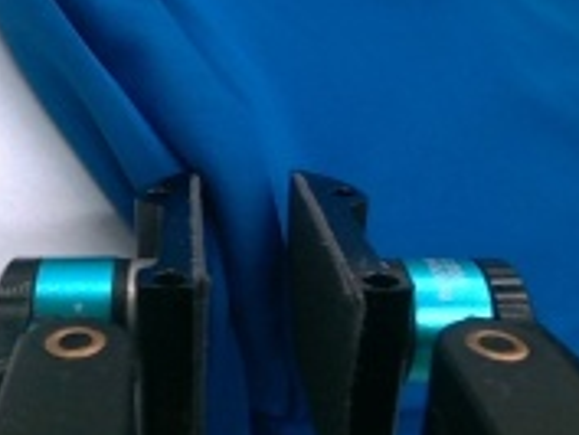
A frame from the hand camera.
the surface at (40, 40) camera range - 106 millimeters
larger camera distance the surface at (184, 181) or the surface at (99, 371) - The surface at (184, 181)
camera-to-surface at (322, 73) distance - 153 millimeters
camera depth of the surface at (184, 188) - 101 millimeters
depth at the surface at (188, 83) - 115 millimeters
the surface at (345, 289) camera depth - 84 millimeters
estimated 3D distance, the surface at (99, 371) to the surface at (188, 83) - 61 millimeters
